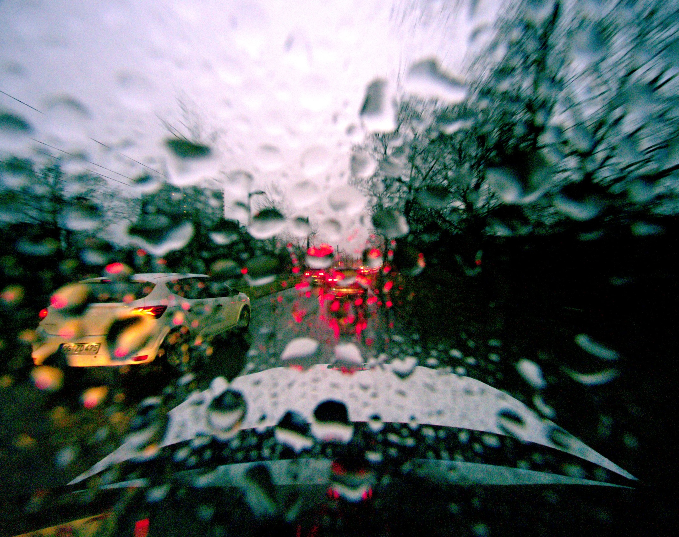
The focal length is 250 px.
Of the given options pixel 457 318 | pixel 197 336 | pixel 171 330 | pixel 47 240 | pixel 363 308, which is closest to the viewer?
pixel 171 330

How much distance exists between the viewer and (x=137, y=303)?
132 inches

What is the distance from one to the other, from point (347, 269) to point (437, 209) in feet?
44.0

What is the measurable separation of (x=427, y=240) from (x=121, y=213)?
34927 mm

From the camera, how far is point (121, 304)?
10.4 feet

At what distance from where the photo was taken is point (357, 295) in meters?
10.6

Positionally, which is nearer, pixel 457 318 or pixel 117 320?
pixel 117 320

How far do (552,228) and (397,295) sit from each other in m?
6.02

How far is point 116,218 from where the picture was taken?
98.7 feet

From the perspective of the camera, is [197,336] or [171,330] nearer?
[171,330]

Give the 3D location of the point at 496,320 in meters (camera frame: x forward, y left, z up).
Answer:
(5.09, -3.06, -1.05)

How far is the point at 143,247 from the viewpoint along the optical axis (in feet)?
107

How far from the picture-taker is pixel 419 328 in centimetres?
606

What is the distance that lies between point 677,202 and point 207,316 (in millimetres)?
10738

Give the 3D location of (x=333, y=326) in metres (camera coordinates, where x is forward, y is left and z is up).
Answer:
(10.46, 0.45, -2.40)

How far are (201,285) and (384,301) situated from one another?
763 centimetres

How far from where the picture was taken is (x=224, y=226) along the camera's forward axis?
3016 cm

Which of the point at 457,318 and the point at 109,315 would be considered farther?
the point at 457,318

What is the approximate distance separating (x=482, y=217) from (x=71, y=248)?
39744 mm

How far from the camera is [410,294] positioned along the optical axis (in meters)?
11.3

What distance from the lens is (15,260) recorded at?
22.2m

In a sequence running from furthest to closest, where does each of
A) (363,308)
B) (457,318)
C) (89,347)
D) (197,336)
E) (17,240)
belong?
(17,240) → (363,308) → (457,318) → (197,336) → (89,347)

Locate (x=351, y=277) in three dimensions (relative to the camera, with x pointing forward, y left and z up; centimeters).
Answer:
(1064, -31, -42)
